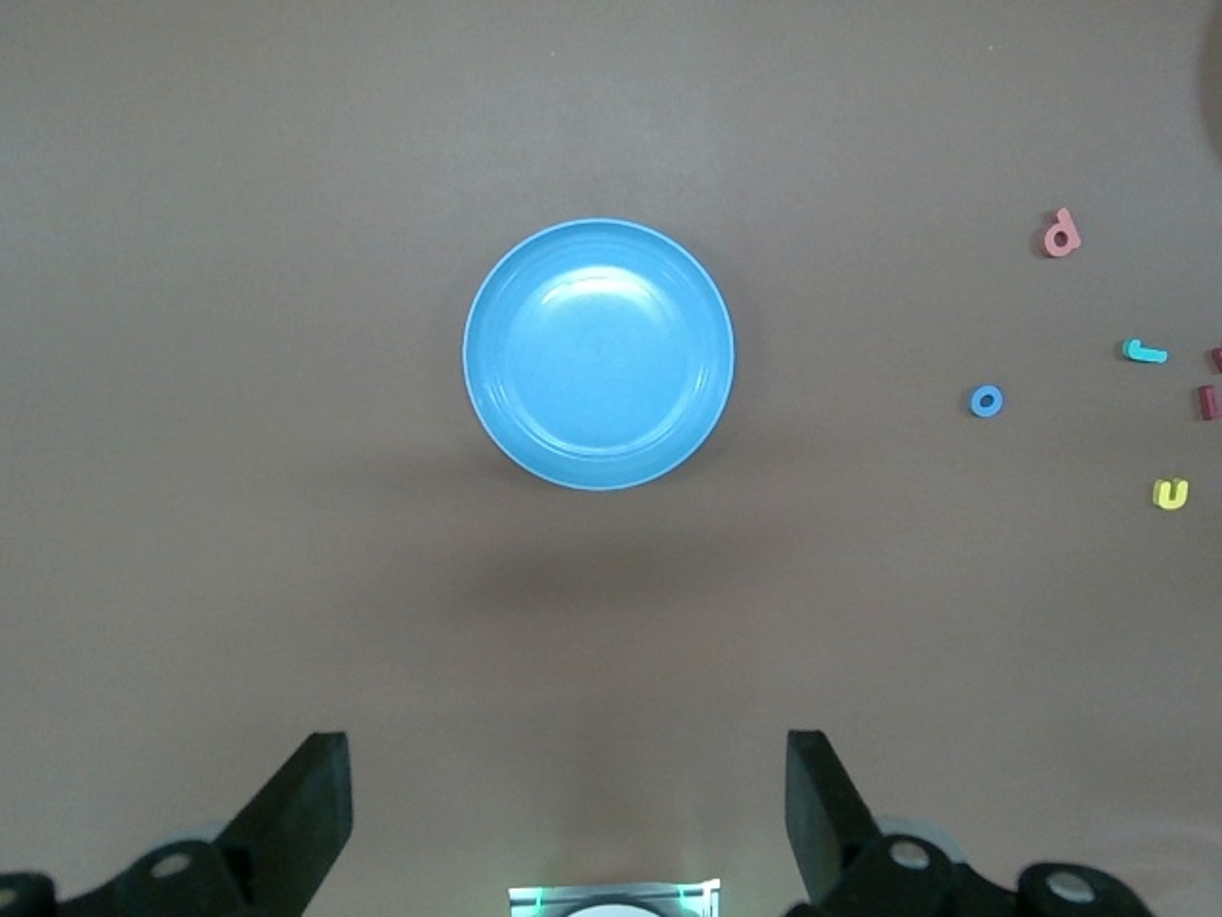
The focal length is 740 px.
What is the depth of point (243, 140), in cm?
51.8
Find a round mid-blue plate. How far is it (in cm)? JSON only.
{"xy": [600, 335], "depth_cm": 55.3}
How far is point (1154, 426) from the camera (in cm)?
59.3
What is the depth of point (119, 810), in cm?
63.0
